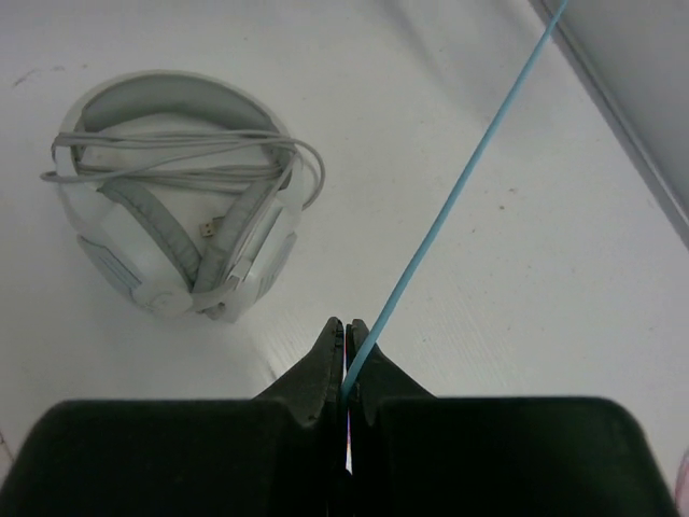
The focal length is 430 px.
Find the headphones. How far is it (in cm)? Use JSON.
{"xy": [135, 241], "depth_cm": 27.5}
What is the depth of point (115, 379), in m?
0.33
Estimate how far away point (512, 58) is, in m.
0.52
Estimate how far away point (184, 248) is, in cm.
28.9
